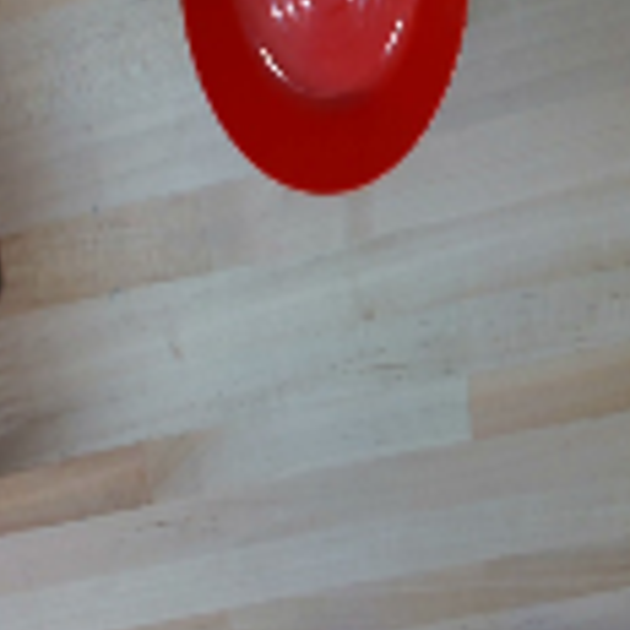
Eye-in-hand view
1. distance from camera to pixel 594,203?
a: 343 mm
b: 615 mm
a: 343 mm
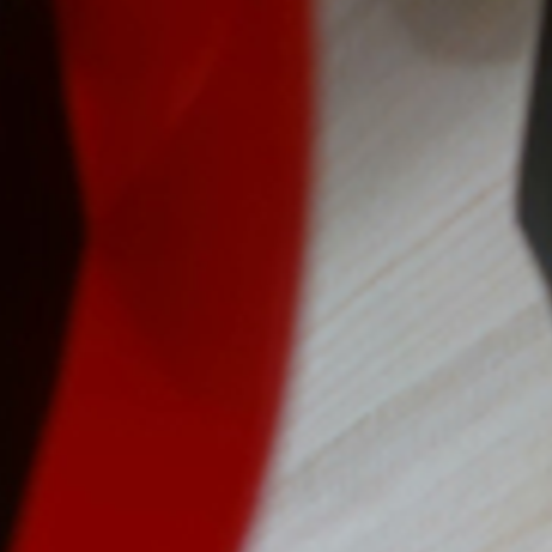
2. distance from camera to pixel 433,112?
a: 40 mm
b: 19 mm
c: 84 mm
c: 84 mm
